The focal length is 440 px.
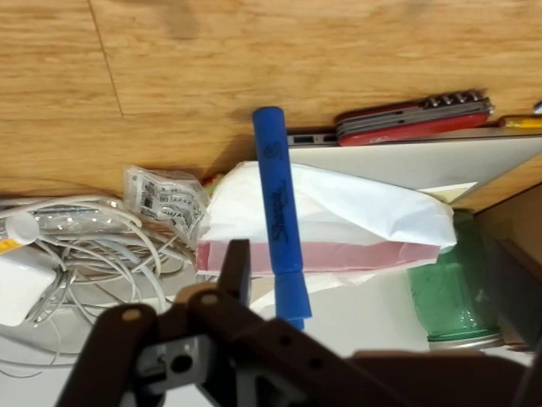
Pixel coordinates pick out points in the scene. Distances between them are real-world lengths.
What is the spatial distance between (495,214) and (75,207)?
0.453 metres

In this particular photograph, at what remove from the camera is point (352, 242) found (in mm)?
372

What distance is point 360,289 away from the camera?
58.7cm

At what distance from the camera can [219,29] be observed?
175 mm

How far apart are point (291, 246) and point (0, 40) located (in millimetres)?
147

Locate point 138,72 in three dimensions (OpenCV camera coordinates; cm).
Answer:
(-5.8, -5.8, 19.5)

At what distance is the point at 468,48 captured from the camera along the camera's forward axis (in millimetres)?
208

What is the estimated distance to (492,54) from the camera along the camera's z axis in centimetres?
21.5

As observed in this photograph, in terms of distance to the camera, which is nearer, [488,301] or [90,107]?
[90,107]

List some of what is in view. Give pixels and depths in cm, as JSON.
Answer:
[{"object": "white paper bag", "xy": [342, 207], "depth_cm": 32.2}, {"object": "laptop", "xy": [407, 163], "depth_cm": 30.4}, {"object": "blue marker", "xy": [278, 196], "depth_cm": 22.1}]

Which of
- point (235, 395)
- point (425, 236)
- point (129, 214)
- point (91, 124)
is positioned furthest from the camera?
point (425, 236)

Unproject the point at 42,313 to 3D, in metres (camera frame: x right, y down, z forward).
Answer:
(-0.213, 0.103, 0.414)

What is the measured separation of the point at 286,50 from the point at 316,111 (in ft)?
0.198

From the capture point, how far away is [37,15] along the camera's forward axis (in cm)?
15.8

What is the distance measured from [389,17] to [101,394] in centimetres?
16.9

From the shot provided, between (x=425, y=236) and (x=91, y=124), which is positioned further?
(x=425, y=236)

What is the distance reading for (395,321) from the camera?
0.580 m

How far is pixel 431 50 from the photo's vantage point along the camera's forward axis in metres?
0.205
